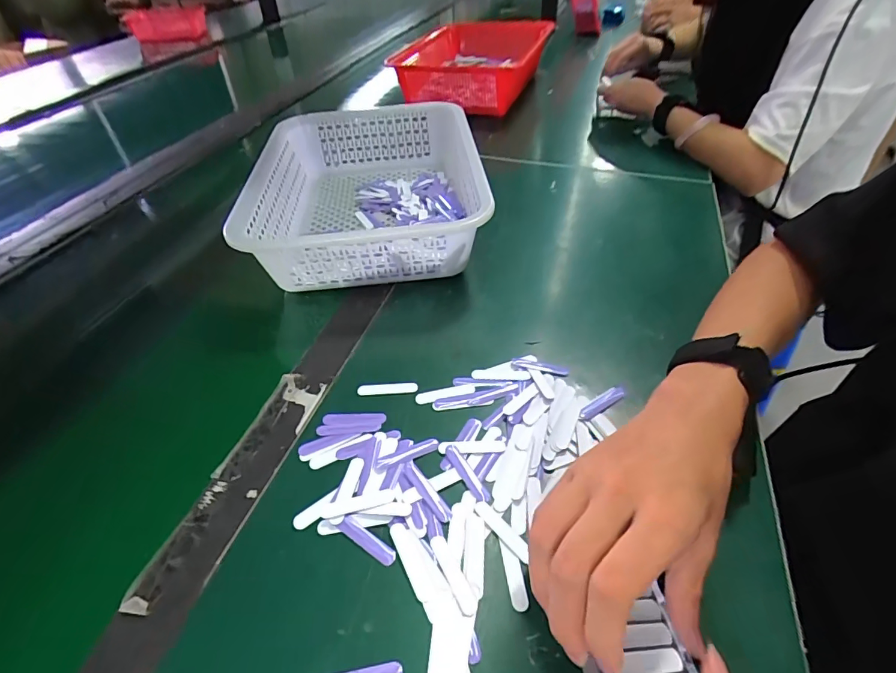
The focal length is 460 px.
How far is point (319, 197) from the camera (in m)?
0.536
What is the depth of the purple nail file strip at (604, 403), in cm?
38.1
